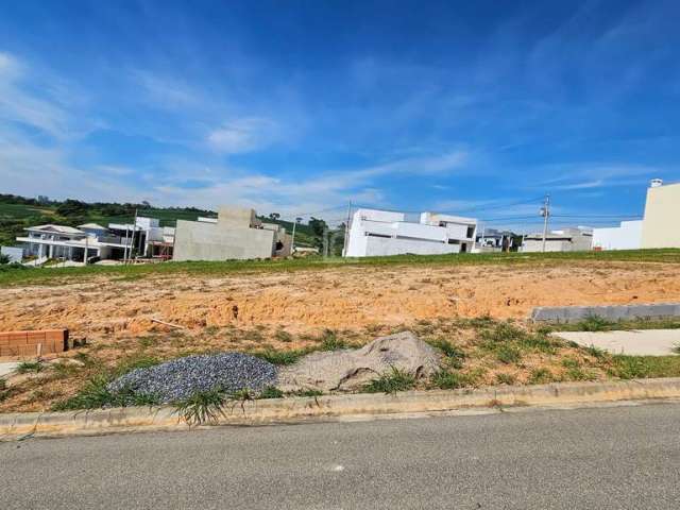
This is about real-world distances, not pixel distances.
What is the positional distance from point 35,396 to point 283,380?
2726mm

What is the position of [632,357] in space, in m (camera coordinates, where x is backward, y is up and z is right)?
(-5.52, -1.35, 3.85)

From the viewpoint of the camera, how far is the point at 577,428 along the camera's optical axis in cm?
386

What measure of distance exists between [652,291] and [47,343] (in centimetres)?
1231

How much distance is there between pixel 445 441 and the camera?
365 centimetres

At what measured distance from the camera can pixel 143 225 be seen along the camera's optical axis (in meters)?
74.8

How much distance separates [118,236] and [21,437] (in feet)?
251

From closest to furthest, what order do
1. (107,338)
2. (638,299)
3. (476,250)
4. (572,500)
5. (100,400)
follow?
(572,500) → (100,400) → (107,338) → (638,299) → (476,250)

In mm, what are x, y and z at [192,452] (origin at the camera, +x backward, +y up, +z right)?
(-3559, -1675, -1250)

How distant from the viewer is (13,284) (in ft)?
49.5

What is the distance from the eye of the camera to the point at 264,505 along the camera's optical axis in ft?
9.14

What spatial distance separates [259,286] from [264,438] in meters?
9.32

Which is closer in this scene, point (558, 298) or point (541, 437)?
point (541, 437)

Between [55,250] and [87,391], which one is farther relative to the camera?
[55,250]

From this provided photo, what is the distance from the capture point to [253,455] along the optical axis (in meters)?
3.49

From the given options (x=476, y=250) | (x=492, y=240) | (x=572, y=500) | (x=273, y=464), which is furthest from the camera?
(x=492, y=240)

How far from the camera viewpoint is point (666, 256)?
61.2 feet

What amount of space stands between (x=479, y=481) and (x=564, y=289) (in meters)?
8.68

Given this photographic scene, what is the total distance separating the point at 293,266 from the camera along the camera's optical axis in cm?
2080

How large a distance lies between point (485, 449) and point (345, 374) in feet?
6.15

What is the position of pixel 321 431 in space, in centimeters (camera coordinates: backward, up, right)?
(-393, -166, -17)

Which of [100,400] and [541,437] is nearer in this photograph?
[541,437]

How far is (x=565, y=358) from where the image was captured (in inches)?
217
